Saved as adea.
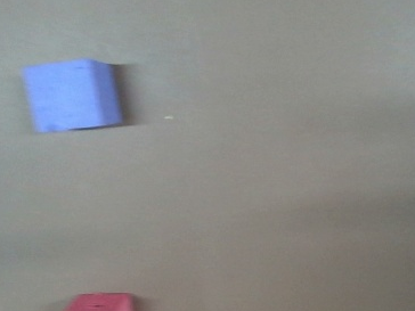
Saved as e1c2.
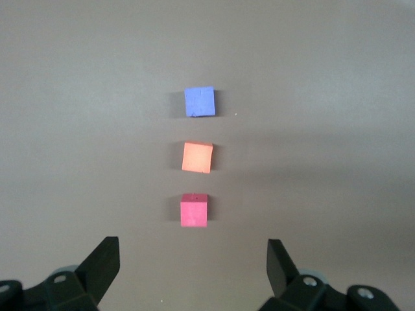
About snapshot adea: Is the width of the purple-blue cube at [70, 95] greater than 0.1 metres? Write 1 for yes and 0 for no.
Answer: 0
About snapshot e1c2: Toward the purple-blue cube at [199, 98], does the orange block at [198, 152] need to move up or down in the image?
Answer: up
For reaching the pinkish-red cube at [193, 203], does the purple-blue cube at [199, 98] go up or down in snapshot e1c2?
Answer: down
